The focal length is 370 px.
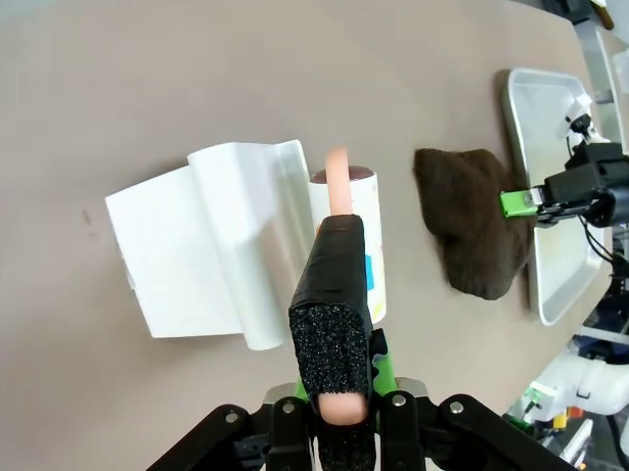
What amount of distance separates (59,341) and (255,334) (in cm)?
14.7

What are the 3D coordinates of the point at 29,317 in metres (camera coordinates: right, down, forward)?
(-0.194, 0.055, 0.196)

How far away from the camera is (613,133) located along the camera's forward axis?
2279mm

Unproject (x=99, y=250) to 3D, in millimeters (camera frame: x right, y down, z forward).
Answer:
(-144, 10, 221)

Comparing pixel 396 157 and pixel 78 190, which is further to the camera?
pixel 396 157

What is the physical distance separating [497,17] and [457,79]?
6.74 inches

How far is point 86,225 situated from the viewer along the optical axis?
0.708 feet

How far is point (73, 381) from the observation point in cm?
21.1

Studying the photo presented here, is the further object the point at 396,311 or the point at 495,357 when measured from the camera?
the point at 495,357

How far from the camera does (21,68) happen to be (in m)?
0.182

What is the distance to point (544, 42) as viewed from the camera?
0.491 metres

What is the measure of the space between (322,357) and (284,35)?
0.270 meters

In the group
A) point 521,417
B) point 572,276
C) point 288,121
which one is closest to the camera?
point 288,121

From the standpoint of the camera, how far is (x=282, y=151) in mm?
269

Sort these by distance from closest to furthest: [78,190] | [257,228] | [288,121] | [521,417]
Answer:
[257,228]
[78,190]
[288,121]
[521,417]

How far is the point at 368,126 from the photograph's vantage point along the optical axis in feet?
1.044

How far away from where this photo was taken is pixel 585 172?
293mm

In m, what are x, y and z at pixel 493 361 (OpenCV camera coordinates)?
(0.236, 0.165, 0.433)

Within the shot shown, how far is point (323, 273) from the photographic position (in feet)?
0.352

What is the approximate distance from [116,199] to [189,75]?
0.104m

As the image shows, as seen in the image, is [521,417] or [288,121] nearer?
[288,121]

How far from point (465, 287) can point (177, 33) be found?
351 mm

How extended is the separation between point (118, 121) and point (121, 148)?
2.0cm
